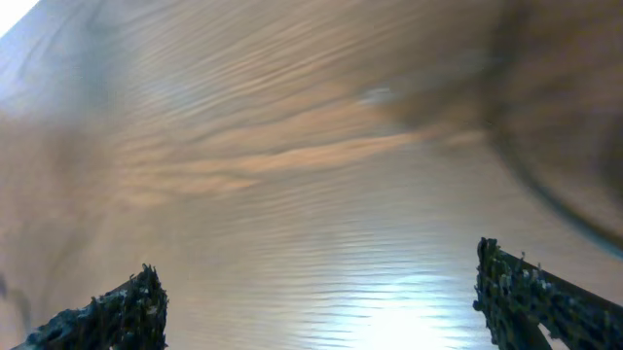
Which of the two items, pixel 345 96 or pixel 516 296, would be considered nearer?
pixel 516 296

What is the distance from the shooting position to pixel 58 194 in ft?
1.387

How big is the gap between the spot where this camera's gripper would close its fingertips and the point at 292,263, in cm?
15.2

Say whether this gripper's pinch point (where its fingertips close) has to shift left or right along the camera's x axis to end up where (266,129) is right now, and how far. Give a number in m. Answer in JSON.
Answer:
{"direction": "left", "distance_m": 0.035}

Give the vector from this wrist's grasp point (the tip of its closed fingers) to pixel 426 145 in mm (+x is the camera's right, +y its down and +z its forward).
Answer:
(75, -53, 105)

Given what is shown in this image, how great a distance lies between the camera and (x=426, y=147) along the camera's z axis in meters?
0.199

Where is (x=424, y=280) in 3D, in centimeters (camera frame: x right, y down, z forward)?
(7.2, 6.7, 19.6)

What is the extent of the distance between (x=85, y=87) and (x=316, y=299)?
398 millimetres

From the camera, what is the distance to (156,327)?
9.3cm

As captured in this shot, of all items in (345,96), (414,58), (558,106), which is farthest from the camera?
(345,96)

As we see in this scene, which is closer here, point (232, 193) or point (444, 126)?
point (444, 126)

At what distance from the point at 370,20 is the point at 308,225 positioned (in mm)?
154

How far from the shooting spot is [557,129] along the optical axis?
6.59 inches

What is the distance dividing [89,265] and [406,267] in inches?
14.82

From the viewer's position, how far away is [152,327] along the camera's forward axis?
0.298 feet

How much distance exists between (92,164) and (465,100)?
0.412 meters

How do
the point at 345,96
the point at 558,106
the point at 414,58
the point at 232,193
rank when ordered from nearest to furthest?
the point at 558,106, the point at 414,58, the point at 345,96, the point at 232,193

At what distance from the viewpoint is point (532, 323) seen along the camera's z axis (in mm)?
66

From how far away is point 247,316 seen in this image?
0.854 ft

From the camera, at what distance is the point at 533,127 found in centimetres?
17.2

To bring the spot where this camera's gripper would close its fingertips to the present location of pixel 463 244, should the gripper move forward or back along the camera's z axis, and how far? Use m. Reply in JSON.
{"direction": "forward", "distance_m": 0.092}

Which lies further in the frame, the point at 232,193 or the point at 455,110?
the point at 232,193

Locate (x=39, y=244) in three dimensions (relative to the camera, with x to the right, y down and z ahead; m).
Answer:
(-0.380, 0.100, 0.441)

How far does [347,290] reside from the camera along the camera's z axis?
8.67 inches

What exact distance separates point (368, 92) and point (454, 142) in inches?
2.61

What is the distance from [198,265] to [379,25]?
252 mm

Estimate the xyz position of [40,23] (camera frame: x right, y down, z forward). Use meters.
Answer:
(-0.409, -0.229, 0.477)
